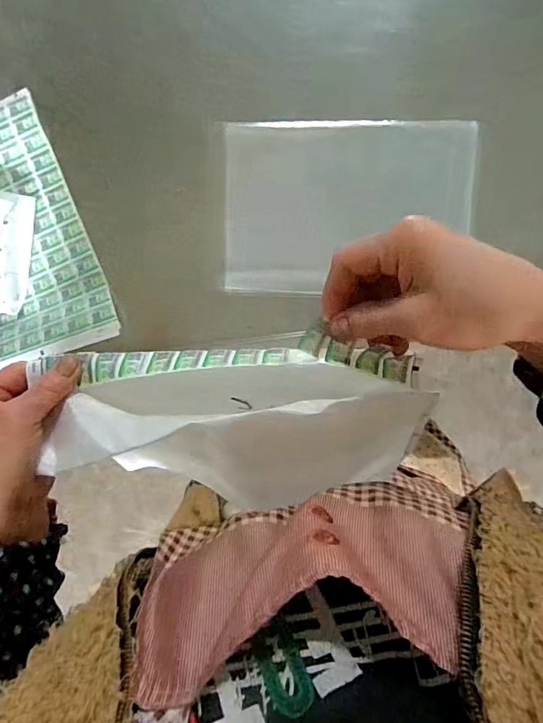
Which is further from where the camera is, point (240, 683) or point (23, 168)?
point (23, 168)

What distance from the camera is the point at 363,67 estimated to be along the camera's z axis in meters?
0.56

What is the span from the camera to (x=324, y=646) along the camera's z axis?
237 mm

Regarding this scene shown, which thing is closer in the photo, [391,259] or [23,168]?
[391,259]

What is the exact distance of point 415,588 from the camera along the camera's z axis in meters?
0.23

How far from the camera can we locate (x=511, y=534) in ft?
0.84

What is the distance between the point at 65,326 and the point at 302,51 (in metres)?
0.42

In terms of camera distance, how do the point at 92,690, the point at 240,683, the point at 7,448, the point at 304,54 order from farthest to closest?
the point at 304,54, the point at 7,448, the point at 240,683, the point at 92,690

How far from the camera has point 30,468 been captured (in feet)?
1.00

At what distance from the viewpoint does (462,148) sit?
0.47 metres

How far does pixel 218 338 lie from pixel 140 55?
34.3 cm

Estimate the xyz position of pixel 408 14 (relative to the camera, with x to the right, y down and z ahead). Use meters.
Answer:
(0.153, -0.387, 0.524)

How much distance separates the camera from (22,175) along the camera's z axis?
500mm

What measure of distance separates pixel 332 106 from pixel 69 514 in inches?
47.94

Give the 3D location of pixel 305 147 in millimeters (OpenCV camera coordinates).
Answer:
(35, -220, 479)

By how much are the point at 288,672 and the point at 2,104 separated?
587mm

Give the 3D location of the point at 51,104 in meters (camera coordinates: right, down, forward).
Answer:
(-0.237, -0.277, 0.494)

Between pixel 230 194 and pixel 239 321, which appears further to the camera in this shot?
pixel 239 321

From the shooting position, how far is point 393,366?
1.022ft

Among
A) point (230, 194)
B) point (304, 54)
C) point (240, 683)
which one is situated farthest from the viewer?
point (304, 54)

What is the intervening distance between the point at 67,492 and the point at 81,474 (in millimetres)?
60

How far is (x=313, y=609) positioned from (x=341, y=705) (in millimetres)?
44

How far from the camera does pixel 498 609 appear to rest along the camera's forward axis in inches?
8.30
